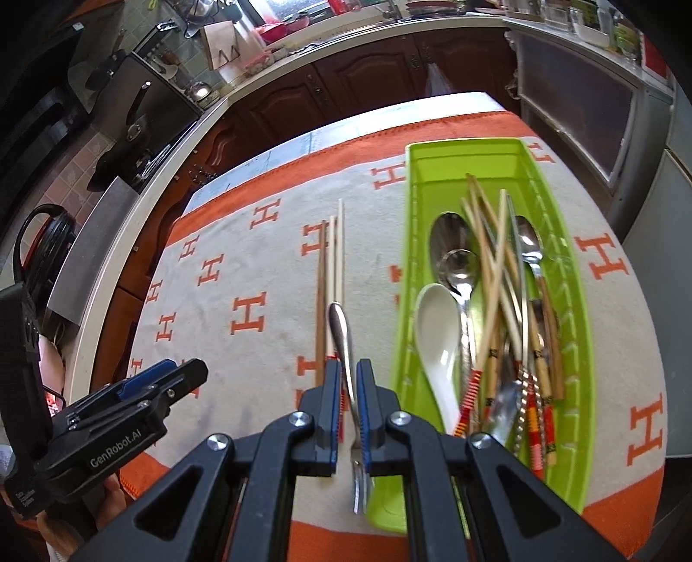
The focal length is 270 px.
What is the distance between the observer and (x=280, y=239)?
295 millimetres

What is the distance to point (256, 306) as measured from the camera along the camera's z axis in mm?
262

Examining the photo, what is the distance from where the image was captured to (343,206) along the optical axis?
10.95 inches

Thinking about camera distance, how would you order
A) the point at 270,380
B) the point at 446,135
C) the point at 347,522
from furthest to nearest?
the point at 446,135
the point at 270,380
the point at 347,522

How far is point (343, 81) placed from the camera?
70.8 cm

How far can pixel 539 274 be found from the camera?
0.152 meters

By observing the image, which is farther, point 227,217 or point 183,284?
point 227,217

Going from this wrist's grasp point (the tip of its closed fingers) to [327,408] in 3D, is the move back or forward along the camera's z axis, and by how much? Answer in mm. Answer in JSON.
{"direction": "back", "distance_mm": 45}

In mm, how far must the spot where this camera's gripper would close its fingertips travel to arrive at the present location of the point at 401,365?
31

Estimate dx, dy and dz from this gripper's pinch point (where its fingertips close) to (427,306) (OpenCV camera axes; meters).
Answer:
(0.051, -0.031, 0.036)

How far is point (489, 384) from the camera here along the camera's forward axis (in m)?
0.137

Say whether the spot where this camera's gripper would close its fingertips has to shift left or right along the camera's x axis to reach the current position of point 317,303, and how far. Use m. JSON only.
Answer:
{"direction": "left", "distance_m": 0.027}

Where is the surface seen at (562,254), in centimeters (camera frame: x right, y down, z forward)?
(14.6, -3.0, 13.3)

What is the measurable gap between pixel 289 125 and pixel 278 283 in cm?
91.6

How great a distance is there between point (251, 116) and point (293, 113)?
0.171 metres

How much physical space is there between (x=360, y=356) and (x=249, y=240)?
0.220 metres

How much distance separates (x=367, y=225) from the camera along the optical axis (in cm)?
25.3

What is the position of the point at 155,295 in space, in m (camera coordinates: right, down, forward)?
(-0.338, -0.005, 0.379)

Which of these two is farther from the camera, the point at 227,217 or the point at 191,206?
the point at 191,206

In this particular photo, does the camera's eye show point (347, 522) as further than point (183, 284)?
No

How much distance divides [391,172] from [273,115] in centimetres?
85.3

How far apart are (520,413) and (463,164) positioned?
0.223m

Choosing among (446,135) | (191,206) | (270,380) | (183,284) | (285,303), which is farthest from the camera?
(191,206)

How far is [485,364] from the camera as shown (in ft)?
0.466

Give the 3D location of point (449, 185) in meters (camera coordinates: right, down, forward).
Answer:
(0.103, -0.113, 0.235)

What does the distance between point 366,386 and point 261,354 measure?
161 millimetres

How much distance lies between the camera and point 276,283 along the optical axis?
0.869 ft
